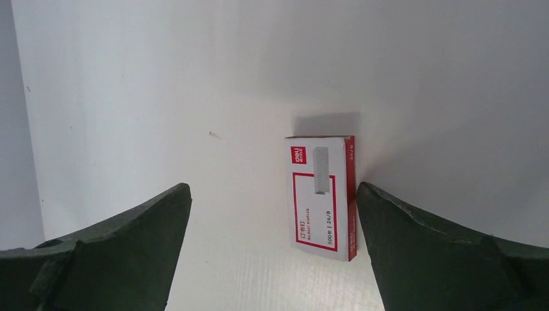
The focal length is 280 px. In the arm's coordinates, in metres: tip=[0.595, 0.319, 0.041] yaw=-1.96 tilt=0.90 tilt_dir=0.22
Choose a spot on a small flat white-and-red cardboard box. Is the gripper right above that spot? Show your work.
Small flat white-and-red cardboard box: pixel (321, 194)
Going straight down, the gripper lands at: (291, 180)
Gap right in the picture ≈ 0.019 m
Gap up in the picture ≈ -0.005 m
Picture right, in the arm's axes = (cos(yaw), sin(yaw)) = (cos(-1.96), sin(-1.96)) = (-0.379, -0.925)
Picture up, in the arm's axes = (-sin(yaw), cos(yaw)) = (0.925, -0.379)
Move = gap right × picture right + gap up × picture up = 0.019 × (-0.379, -0.925) + (-0.005) × (0.925, -0.379) = (-0.012, -0.016) m
Goal = tip + move = (0.595, 0.319) + (-0.012, -0.016) = (0.583, 0.303) m
Length of the move = √((-0.012)² + (-0.016)²) = 0.02000 m
Lined up (within 0.02 m)? 0.02000 ≥ 0.02, so no
